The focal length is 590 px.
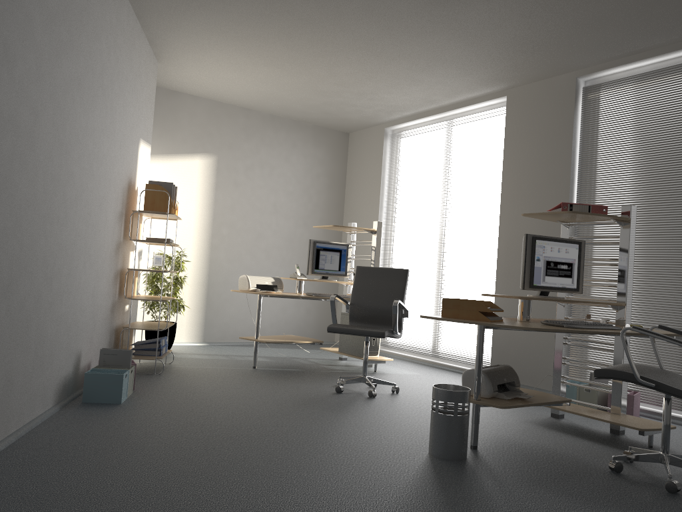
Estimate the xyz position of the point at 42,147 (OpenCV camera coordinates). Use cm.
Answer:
(-157, -57, 310)

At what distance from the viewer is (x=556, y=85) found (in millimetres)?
5634

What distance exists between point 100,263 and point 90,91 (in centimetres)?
127

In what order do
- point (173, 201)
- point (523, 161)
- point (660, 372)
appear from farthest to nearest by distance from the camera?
1. point (523, 161)
2. point (173, 201)
3. point (660, 372)

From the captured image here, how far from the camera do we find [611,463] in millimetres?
3150

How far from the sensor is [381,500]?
2.50m

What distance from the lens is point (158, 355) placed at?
5160mm

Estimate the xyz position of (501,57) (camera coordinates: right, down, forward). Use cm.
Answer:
(144, -177, 528)

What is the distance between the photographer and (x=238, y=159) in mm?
7441

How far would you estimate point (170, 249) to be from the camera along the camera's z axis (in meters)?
6.95

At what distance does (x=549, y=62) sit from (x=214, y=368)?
4.15 metres

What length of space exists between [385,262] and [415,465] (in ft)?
15.8

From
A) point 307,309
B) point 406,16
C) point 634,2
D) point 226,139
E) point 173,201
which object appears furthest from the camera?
point 307,309

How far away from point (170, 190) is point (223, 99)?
2.27 meters

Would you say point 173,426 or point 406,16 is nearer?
point 173,426

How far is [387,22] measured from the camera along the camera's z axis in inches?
186

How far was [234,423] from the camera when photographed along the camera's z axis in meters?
3.60

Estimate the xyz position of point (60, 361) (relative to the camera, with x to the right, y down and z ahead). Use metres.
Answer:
(-1.74, 0.65, 3.66)

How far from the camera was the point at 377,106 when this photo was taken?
23.0ft

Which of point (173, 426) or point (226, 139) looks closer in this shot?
point (173, 426)

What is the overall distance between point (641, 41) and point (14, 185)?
182 inches

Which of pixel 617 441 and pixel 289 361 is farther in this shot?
pixel 289 361

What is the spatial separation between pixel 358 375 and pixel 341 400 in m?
1.26
